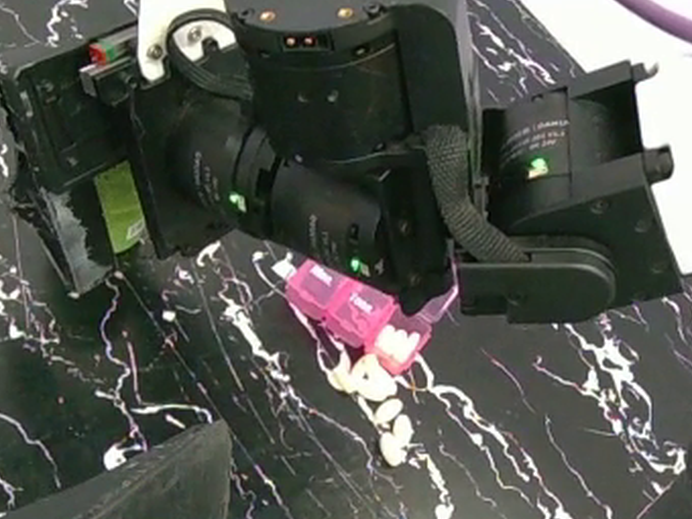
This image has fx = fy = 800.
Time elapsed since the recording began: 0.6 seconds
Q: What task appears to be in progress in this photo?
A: Sorting pills into an organizer
Q: How far back from the lens is the magenta pill box at 347,304 (meters)?
A: 0.473
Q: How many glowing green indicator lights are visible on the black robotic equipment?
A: Three lights
Q: Checking: how far is the surface at 80,338 from my camera right now (meters)?
A: 0.431
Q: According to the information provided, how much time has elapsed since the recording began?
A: 0.6 seconds
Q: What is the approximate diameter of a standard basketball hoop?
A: A standard basketball hoop has an inner diameter of about 46 centimetres (18 inches).
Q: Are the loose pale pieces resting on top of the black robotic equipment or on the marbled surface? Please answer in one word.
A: Surface
